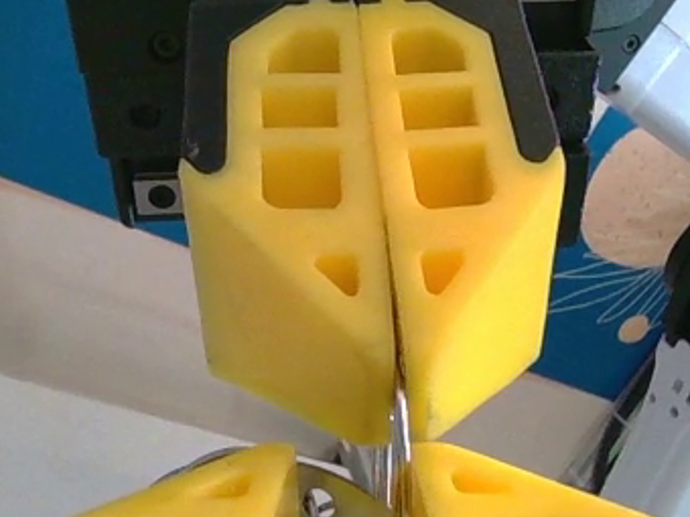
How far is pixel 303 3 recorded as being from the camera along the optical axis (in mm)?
120

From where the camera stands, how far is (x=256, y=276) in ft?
0.314

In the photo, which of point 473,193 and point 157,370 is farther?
point 157,370

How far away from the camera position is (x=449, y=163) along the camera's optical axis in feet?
0.338

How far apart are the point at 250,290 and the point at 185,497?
0.089 ft

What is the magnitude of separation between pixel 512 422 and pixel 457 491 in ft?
2.769

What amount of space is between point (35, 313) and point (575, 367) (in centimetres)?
55.3

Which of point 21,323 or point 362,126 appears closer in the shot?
point 362,126

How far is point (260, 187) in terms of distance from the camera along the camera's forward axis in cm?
9.9

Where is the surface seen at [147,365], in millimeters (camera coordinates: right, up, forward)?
(-180, -97, 737)

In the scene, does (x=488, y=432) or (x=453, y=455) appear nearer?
(x=453, y=455)

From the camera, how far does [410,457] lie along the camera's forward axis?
8.8cm

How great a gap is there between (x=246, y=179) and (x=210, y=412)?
0.706 metres

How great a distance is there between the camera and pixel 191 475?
0.084m

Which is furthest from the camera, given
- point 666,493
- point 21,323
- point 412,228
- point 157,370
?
point 157,370

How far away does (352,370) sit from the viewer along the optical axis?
3.57 inches

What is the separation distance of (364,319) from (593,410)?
88.3 centimetres

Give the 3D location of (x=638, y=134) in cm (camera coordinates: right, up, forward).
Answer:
(27.6, 11.7, 74.6)

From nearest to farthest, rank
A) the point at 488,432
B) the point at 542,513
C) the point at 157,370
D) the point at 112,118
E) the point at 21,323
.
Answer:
the point at 542,513 → the point at 112,118 → the point at 21,323 → the point at 157,370 → the point at 488,432

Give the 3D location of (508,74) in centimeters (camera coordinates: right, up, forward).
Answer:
(2.3, 2.6, 11.0)

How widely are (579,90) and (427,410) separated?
3.65 inches

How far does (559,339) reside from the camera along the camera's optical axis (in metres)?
0.851

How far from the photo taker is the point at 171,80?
0.479 feet
